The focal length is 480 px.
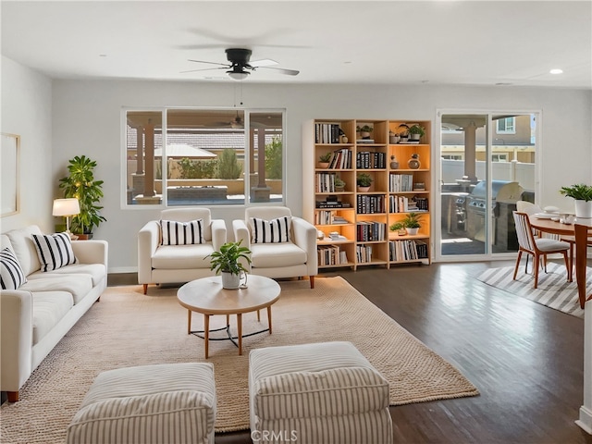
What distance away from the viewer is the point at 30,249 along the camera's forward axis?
4.59 metres

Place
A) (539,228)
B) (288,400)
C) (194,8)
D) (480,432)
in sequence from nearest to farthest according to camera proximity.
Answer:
1. (288,400)
2. (480,432)
3. (194,8)
4. (539,228)

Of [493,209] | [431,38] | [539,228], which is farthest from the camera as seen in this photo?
[493,209]

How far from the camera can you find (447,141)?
286 inches

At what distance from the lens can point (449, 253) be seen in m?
7.34

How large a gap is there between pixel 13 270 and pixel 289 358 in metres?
2.58

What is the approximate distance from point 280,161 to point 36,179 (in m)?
3.15

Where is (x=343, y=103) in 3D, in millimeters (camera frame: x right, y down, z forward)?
(683, -1704, 6910)

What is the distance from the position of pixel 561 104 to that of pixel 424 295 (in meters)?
4.40

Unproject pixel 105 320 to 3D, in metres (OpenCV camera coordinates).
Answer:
(-1.77, 0.92, 4.48)

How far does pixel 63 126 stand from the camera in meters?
6.33

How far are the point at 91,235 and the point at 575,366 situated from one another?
550 centimetres

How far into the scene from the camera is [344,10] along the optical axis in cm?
360

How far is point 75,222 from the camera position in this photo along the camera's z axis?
241 inches

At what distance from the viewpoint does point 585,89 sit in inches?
295

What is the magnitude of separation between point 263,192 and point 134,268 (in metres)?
2.07

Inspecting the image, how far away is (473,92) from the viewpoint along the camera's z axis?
7.19 meters

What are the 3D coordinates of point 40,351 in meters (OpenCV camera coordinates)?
(-1.73, 0.87, 3.26)

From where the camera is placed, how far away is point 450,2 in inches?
135

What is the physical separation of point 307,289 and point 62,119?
3899 mm

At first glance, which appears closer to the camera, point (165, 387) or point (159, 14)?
point (165, 387)

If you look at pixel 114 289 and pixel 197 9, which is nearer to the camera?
pixel 197 9

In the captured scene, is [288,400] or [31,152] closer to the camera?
[288,400]
